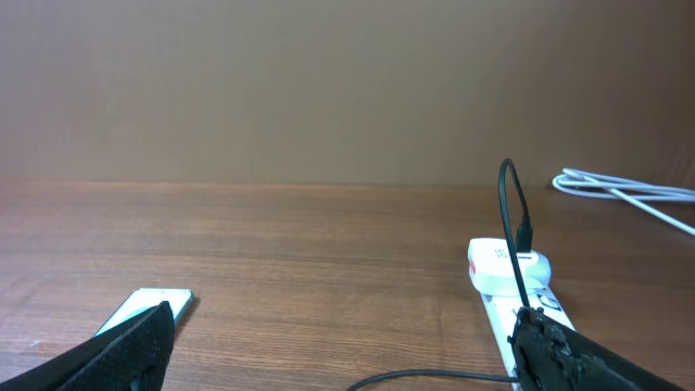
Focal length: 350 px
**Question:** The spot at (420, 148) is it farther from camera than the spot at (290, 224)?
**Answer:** yes

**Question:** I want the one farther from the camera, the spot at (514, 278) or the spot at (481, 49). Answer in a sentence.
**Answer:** Between the spot at (514, 278) and the spot at (481, 49), the greater distance from the camera belongs to the spot at (481, 49).

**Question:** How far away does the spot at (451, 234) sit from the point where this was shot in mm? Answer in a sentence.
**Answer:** The distance between the lens and the spot at (451, 234) is 487 mm.

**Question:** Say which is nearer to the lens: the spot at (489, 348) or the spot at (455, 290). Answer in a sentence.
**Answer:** Looking at the spot at (489, 348) and the spot at (455, 290), what sits nearer the lens is the spot at (489, 348).

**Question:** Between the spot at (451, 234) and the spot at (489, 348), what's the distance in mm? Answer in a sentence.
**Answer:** The actual distance between the spot at (451, 234) and the spot at (489, 348) is close to 192 mm.

